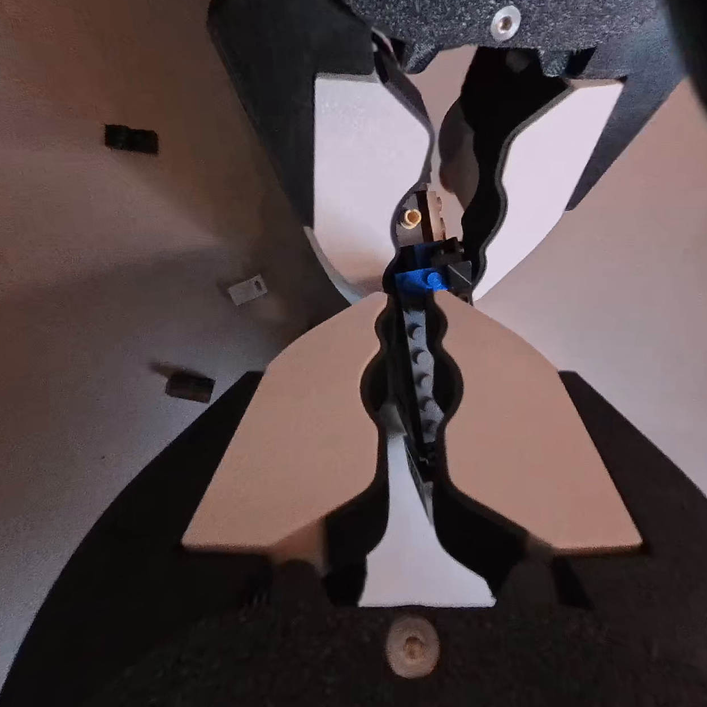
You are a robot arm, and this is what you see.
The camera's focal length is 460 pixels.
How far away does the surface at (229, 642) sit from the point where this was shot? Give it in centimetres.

5.4 cm

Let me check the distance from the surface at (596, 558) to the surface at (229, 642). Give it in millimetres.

47 mm

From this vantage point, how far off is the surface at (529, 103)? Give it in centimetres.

9.9 cm

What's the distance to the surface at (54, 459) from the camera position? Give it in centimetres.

19.3 cm

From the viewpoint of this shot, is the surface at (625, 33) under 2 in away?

No

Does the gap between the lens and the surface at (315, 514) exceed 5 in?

No

